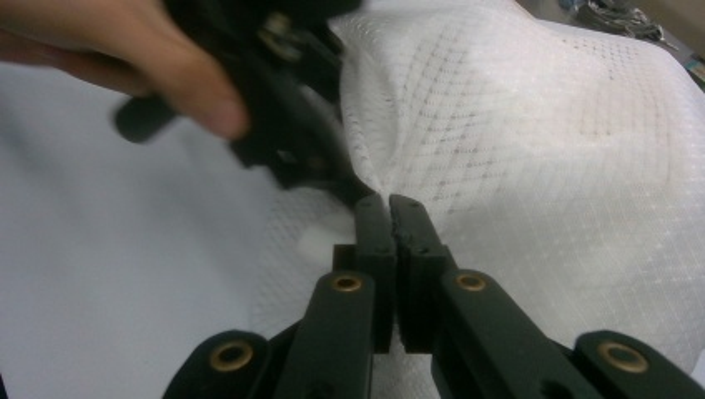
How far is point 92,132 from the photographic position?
24.3cm

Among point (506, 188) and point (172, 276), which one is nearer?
point (506, 188)

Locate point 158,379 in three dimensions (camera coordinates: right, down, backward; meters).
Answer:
(-0.100, 0.093, -0.185)

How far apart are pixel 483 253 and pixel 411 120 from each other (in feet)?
0.207

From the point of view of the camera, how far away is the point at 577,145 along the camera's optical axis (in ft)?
0.509

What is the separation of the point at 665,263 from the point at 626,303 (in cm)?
2.4

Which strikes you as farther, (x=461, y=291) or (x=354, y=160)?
(x=354, y=160)

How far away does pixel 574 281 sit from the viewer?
154mm

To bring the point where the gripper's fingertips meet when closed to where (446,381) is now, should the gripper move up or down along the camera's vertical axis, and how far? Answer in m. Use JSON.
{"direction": "down", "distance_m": 0.028}

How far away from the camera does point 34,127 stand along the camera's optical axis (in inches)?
9.37

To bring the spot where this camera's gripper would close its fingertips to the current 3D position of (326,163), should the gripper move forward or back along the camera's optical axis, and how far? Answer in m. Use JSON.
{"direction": "forward", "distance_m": 0.032}

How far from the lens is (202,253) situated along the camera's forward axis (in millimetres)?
218

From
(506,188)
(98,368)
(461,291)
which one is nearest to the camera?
(461,291)

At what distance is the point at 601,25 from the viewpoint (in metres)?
1.829

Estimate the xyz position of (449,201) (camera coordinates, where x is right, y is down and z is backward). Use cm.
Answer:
(3.8, 0.1, -14.0)

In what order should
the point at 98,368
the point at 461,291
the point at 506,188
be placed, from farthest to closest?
the point at 98,368
the point at 506,188
the point at 461,291

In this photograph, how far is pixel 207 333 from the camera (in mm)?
199

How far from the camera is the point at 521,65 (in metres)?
0.173

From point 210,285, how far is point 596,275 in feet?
0.646

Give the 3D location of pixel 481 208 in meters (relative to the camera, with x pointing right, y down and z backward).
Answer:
(0.051, 0.004, -0.142)

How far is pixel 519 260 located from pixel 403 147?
0.069 m

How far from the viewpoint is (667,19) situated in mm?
1185

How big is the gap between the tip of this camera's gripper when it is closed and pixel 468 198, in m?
0.047

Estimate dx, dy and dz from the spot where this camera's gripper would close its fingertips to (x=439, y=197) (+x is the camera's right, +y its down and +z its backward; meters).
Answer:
(0.025, -0.007, -0.028)

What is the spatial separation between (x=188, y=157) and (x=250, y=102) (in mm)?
129

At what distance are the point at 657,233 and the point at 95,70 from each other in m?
0.245
